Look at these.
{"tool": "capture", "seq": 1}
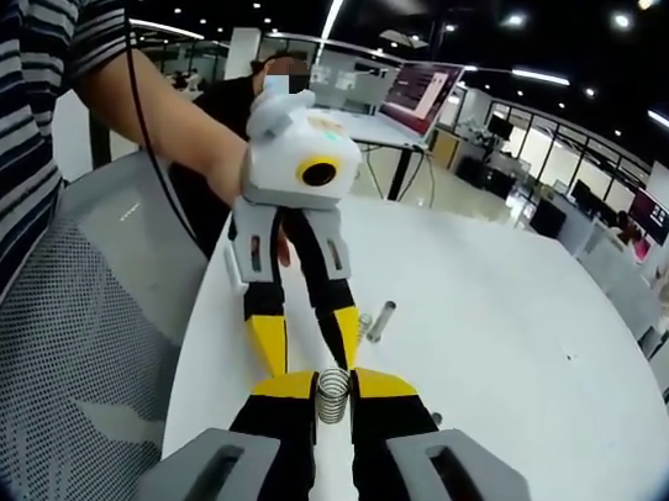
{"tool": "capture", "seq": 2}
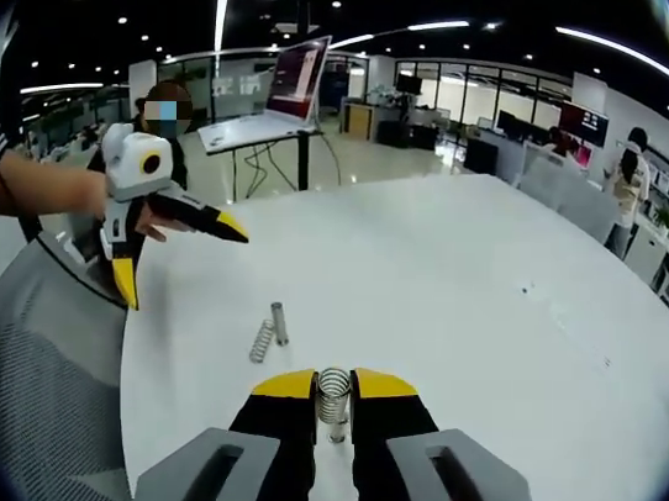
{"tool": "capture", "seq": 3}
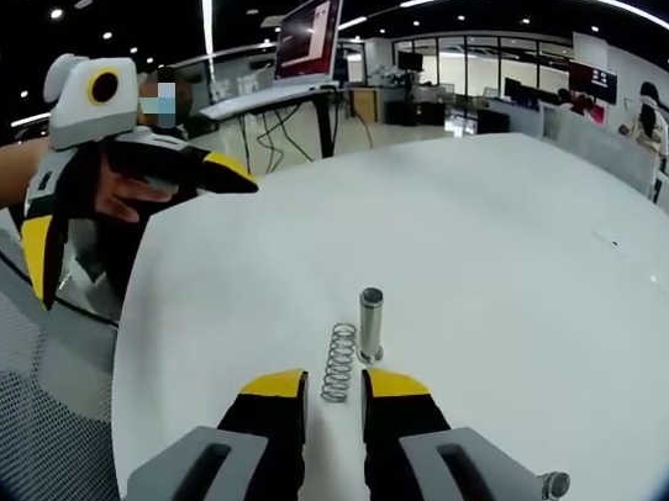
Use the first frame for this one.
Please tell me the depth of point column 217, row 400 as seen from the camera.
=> The camera sees point column 217, row 400 at a depth of 0.19 meters.
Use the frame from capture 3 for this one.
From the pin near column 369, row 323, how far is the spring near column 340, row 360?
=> From the pin near column 369, row 323 to the spring near column 340, row 360 it is 0.04 meters.
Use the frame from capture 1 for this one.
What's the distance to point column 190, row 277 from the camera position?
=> The distance between the lens and point column 190, row 277 is 0.29 meters.
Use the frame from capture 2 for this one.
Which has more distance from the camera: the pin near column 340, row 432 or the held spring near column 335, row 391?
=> For the held spring near column 335, row 391 versus the pin near column 340, row 432, the deeper object is the pin.
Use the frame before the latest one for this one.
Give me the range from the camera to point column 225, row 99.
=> Point column 225, row 99 sits 4.71 meters from the camera.
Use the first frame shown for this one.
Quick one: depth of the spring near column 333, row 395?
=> The spring near column 333, row 395 lies at roughly 0.11 meters from the camera.
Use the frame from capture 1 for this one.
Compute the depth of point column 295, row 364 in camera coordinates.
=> Measured from the camera, point column 295, row 364 is 0.24 meters away.
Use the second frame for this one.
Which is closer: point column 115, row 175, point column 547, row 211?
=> Of the two, point column 115, row 175 and point column 547, row 211, the one nearest the camera is point column 115, row 175.
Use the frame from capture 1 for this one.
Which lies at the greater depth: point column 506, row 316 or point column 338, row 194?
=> Of point column 506, row 316 and point column 338, row 194, the one sitting further away is point column 506, row 316.
